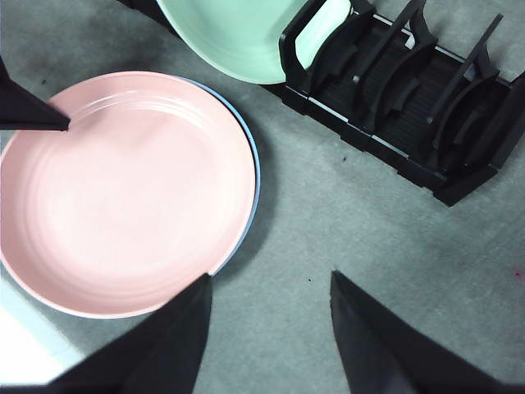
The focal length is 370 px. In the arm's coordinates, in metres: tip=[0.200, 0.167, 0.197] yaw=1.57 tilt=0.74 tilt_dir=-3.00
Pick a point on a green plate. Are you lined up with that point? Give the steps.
Green plate: at (234, 34)
Spot straight below the gripper: (297, 314)
Offset right in the image ≈ -0.044 m
Offset up in the image ≈ 0.212 m
Image right, in the arm's axes = (cos(yaw), sin(yaw)) = (cos(1.57), sin(1.57)) = (0.001, 1.000)
Image up, in the arm's axes = (-sin(yaw), cos(yaw)) = (-1.000, 0.001)
Move = offset right · image right + offset up · image up = -0.044 · (0.001, 1.000) + 0.212 · (-1.000, 0.001) = (-0.212, -0.044) m
Goal = tip + move = (0.200, 0.167) + (-0.212, -0.044) = (-0.012, 0.123) m
Length of the move = √((-0.212)² + (-0.044)²) = 0.217 m
Lined up (within 0.02 m)? 0.217 ≥ 0.02, so no
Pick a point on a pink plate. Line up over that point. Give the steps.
Pink plate: at (126, 205)
Spot straight below the gripper: (297, 314)
Offset right in the image ≈ -0.143 m
Offset up in the image ≈ 0.087 m
Image right, in the arm's axes = (cos(yaw), sin(yaw)) = (cos(1.57), sin(1.57)) = (0.001, 1.000)
Image up, in the arm's axes = (-sin(yaw), cos(yaw)) = (-1.000, 0.001)
Move = offset right · image right + offset up · image up = -0.143 · (0.001, 1.000) + 0.087 · (-1.000, 0.001) = (-0.087, -0.143) m
Goal = tip + move = (0.200, 0.167) + (-0.087, -0.143) = (0.113, 0.024) m
Length of the move = √((-0.087)² + (-0.143)²) = 0.167 m
Lined up before the move (within 0.02 m)? 0.167 ≥ 0.02, so no
